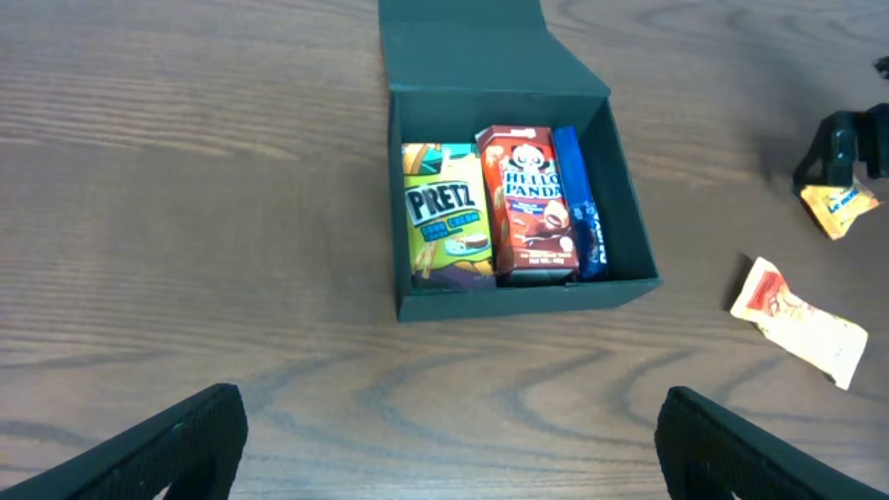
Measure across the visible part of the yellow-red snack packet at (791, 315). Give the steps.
True size ≈ 12.2 cm
Edge pixels: (745, 284), (857, 361)
Apparent size = √((857 - 745)² + (361 - 284)²) = 136 px
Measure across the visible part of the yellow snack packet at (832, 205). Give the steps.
True size ≈ 6.0 cm
Edge pixels: (816, 217), (862, 184)
Apparent size = √((862 - 816)² + (217 - 184)²) = 57 px
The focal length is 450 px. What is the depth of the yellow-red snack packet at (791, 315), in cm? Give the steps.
Distance = focal length × true size / apparent size = 450 × 12.2 / 136 = 40.4 cm
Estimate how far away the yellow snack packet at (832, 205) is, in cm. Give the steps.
Distance = focal length × true size / apparent size = 450 × 6.0 / 57 = 47.4 cm
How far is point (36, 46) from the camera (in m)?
0.43
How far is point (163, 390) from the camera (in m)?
0.34
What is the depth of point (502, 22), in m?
0.54
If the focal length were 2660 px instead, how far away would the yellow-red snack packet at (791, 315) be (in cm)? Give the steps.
Distance = focal length × true size / apparent size = 2660 × 12.2 / 136 = 238.6 cm
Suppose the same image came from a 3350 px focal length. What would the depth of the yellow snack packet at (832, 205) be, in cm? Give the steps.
Distance = focal length × true size / apparent size = 3350 × 6.0 / 57 = 352.6 cm
